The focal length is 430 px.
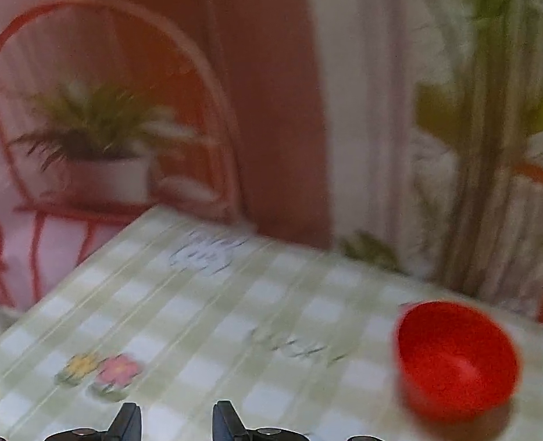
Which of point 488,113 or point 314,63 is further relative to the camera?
point 314,63

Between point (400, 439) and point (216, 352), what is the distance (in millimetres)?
189

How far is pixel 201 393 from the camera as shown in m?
0.355

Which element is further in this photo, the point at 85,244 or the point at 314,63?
the point at 85,244

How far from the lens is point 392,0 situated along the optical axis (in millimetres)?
362

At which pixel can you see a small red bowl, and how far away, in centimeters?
(456, 369), 36.2 centimeters

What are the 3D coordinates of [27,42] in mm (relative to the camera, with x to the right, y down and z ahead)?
(-313, -265, 502)

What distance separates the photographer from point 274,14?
410 millimetres

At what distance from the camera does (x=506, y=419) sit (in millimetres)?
319

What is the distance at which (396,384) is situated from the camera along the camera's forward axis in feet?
1.172

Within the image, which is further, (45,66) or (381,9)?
(45,66)

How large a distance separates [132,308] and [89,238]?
330 millimetres

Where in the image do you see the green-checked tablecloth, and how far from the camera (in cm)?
(253,323), 42.6 cm

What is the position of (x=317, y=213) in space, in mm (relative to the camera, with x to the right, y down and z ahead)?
(59, -10, 554)

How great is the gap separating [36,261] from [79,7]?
1.722 feet

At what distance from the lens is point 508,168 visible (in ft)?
1.329

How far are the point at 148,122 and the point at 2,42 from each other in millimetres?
257

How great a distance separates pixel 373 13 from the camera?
0.377 meters

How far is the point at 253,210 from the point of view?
1.956ft
